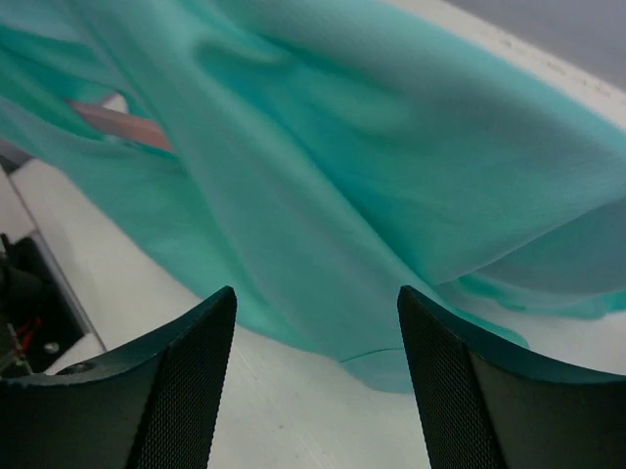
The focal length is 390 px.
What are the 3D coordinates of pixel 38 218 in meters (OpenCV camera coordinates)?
(-0.429, -0.034, 0.578)

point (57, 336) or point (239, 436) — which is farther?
point (57, 336)

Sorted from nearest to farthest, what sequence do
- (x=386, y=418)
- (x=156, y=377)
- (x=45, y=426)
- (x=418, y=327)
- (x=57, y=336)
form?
(x=45, y=426)
(x=156, y=377)
(x=418, y=327)
(x=386, y=418)
(x=57, y=336)

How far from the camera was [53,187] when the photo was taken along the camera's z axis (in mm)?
597

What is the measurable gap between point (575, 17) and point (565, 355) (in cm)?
44.2

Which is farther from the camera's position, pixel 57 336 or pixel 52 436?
pixel 57 336

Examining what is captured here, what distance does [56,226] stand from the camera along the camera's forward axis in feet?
1.857

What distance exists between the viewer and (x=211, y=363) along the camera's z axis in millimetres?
115

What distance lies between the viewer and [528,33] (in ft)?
1.818

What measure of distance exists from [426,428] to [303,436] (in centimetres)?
32.7

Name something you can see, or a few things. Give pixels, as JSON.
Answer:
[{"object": "t-shirt", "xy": [323, 195]}]

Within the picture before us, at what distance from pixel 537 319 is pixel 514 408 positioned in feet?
1.303

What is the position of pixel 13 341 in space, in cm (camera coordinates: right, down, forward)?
(-40.0, 13.1, 49.5)

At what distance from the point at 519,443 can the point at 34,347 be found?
0.586 m

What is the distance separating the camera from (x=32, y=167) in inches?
24.49

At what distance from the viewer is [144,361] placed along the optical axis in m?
0.079

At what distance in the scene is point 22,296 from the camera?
0.470 metres

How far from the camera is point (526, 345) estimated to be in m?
0.394
